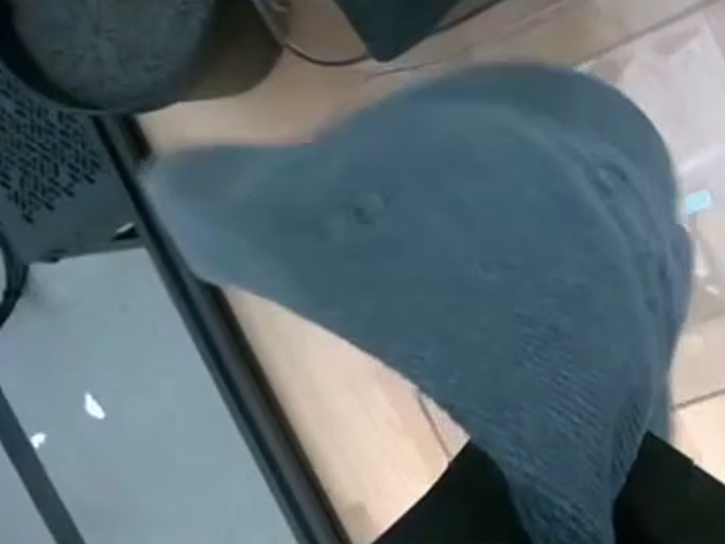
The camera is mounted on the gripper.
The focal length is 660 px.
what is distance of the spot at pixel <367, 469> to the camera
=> ~38.9cm
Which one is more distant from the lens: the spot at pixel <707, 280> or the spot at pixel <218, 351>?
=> the spot at pixel <218, 351>
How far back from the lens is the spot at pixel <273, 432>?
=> ~38.7cm
